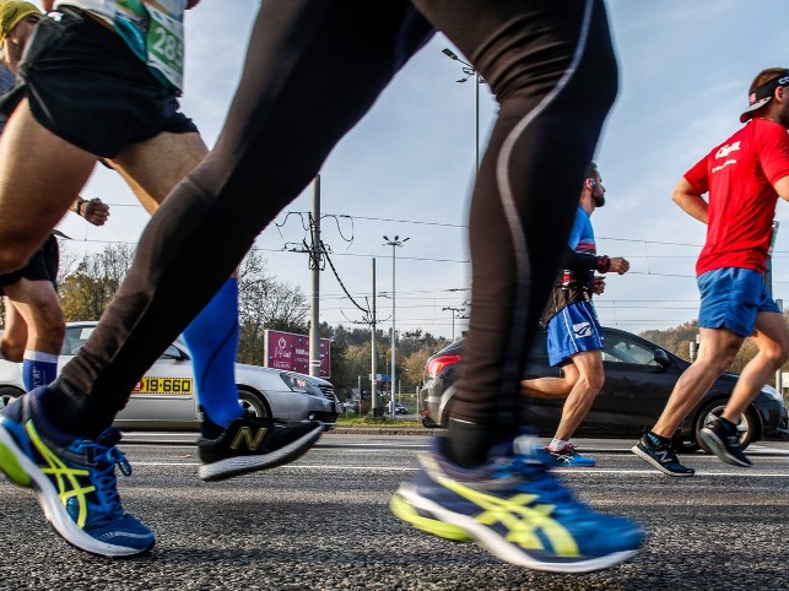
### How far does the camera sit from the black and white sneaker at pixel (252,445)?
2.20 meters

### How far is the man in red shirt at pixel (739,266) from the black and white sneaker at pixel (252,445)?
2.59 meters

### Tell me the distance from the camera to the man in red shirt.
4.01 meters

### How far off is pixel (329,102) from pixel (120,83)?
0.58 meters

### depth from camera for pixel (329,102)
1.94 meters

